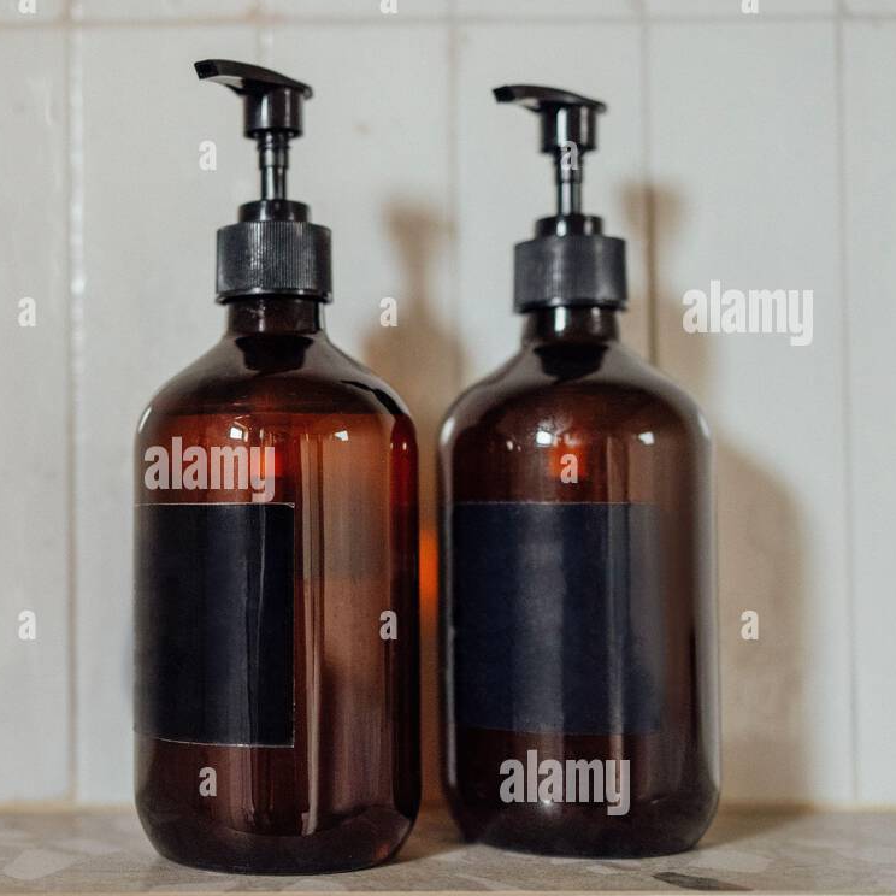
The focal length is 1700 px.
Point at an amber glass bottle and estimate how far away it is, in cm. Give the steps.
Position in the image: (272, 569)
Edge pixels: (266, 75), (278, 870)
Size in pixels = √((278 - 266)² + (870 - 75)²) = 795 px
True size ≈ 21.1 cm
Depth = focal length · true size / size in pixels = 1700 · 21.1 / 795 = 45.1 cm
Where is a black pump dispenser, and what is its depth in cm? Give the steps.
Position in the image: (270, 217)
Edge pixels: (257, 66), (278, 292)
Size in pixels = √((278 - 257)² + (292 - 66)²) = 227 px
True size ≈ 6.2 cm
Depth = focal length · true size / size in pixels = 1700 · 6.2 / 227 = 46.4 cm
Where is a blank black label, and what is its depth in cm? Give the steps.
Position in the image: (214, 622)
Edge pixels: (211, 504), (218, 744)
Size in pixels = √((218 - 211)² + (744 - 504)²) = 240 px
True size ≈ 6.3 cm
Depth = focal length · true size / size in pixels = 1700 · 6.3 / 240 = 44.6 cm
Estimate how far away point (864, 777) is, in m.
0.540
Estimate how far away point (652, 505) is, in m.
0.466
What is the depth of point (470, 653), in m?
0.476
